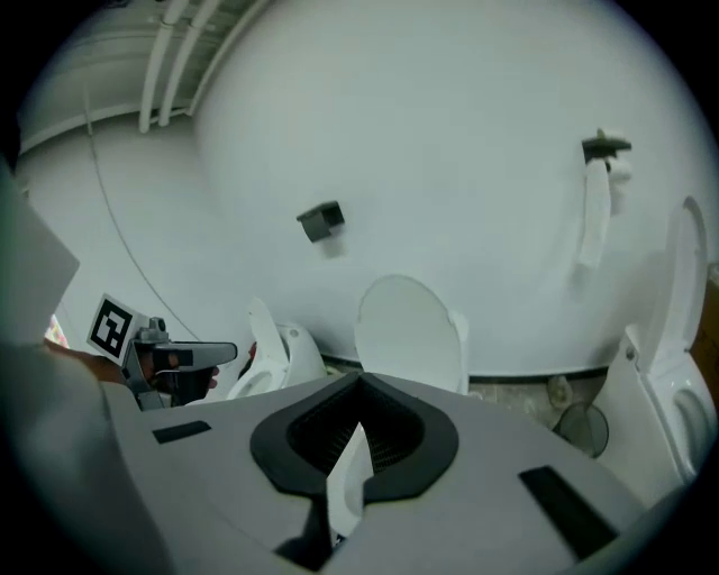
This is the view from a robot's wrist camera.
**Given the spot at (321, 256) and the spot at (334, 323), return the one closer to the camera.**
The spot at (321, 256).

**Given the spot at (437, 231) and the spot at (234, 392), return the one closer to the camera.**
The spot at (437, 231).

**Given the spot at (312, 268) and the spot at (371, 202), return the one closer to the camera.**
The spot at (371, 202).

